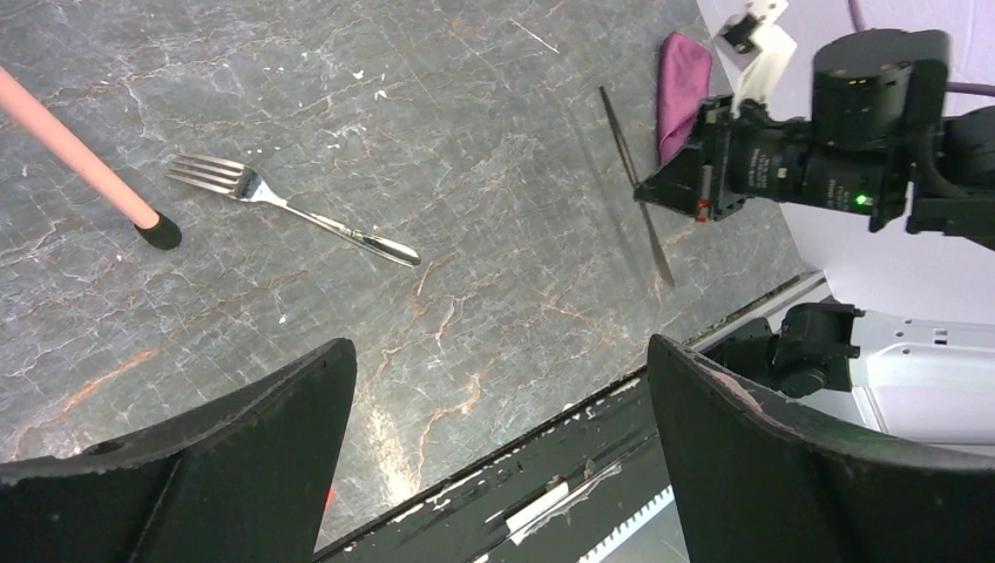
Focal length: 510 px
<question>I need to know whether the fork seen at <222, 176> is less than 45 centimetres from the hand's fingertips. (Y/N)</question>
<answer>Y</answer>
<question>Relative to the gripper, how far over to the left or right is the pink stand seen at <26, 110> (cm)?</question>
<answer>21.5 centimetres left</answer>
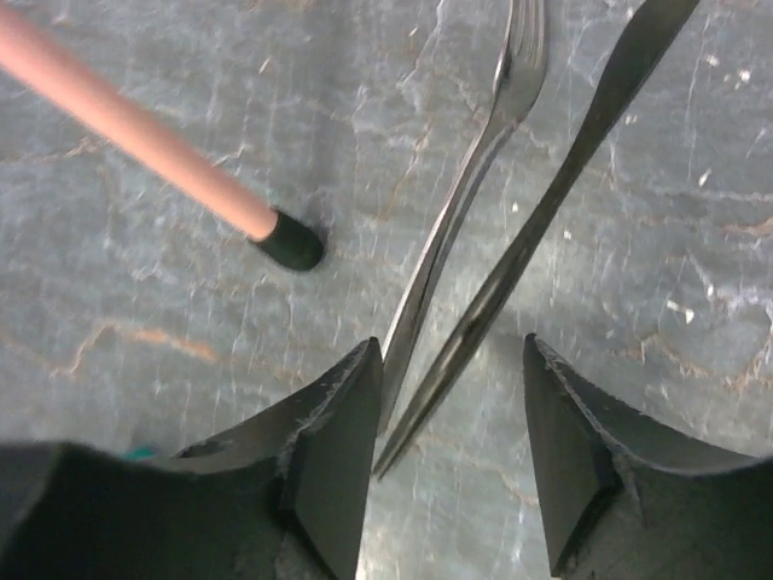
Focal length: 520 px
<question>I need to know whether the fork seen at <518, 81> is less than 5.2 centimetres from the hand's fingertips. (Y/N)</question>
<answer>N</answer>
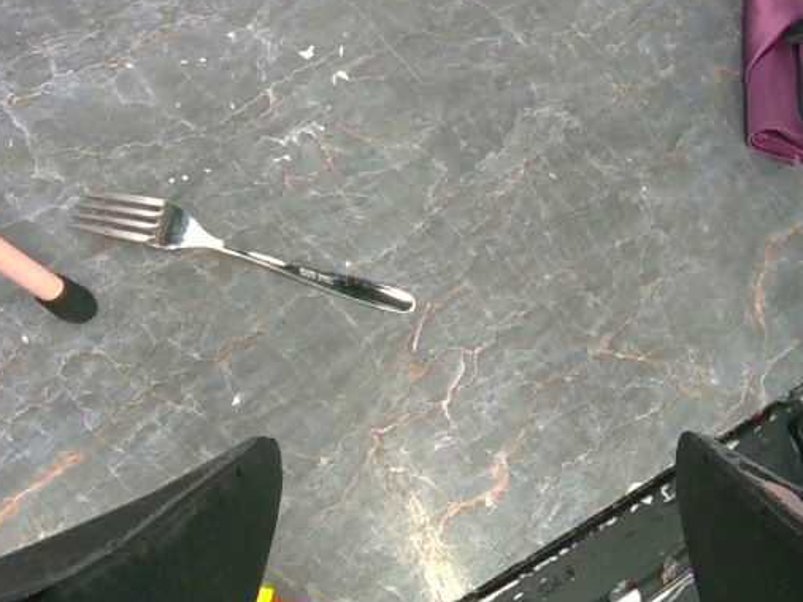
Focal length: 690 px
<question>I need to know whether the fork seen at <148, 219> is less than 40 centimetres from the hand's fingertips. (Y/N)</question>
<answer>Y</answer>
